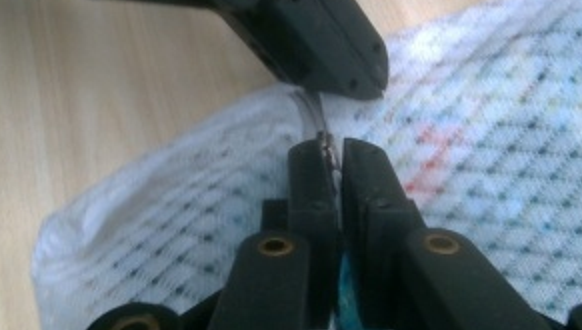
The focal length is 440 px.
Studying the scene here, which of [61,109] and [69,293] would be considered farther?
[61,109]

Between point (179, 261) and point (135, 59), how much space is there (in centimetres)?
7.0

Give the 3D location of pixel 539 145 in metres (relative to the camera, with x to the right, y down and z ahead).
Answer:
(0.064, -0.005, 0.111)

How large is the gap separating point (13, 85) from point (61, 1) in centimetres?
3.4

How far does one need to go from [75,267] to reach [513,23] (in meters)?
0.13

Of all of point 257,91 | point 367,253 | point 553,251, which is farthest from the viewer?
point 257,91

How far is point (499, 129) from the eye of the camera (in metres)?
0.11

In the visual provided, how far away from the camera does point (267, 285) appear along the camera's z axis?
0.06 meters

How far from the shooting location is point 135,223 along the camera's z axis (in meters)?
0.11

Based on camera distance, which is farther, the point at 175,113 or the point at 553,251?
the point at 175,113

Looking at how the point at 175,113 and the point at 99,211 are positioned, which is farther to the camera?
the point at 175,113

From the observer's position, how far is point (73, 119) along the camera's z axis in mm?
139

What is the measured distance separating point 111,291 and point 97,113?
59 millimetres

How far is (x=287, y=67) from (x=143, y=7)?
0.07 m

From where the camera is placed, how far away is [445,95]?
0.386ft

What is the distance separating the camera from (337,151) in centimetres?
10.7

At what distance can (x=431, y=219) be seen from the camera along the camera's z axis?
0.11m

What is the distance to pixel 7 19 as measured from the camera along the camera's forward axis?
15.2 centimetres

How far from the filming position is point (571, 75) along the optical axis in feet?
0.37

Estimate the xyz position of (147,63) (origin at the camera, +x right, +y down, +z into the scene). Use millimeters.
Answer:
(-47, -33, 140)

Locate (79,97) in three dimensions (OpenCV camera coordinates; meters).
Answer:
(-0.069, -0.022, 0.141)

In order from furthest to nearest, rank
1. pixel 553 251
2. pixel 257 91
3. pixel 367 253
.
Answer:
pixel 257 91, pixel 553 251, pixel 367 253
